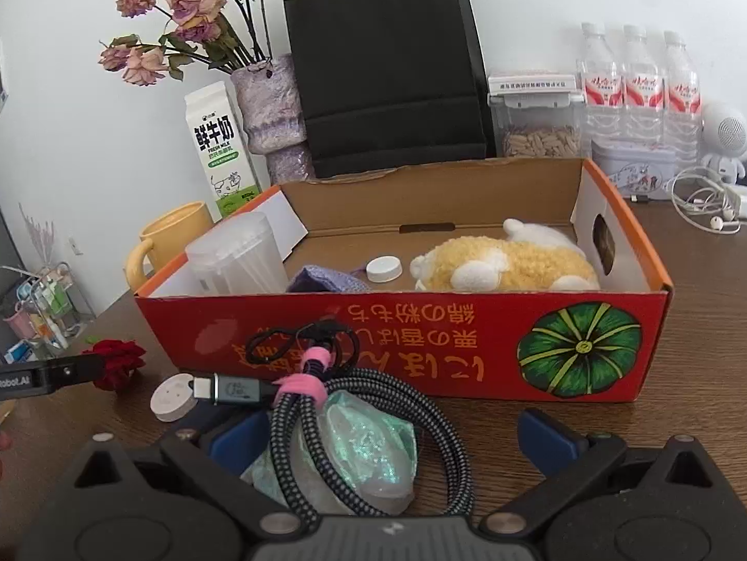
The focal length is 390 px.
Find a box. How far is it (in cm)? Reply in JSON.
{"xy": [452, 344], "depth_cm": 17.7}
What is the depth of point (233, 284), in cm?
25.5
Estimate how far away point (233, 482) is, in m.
0.07
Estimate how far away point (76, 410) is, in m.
0.26
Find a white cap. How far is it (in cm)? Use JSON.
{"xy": [384, 269], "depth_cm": 31.6}
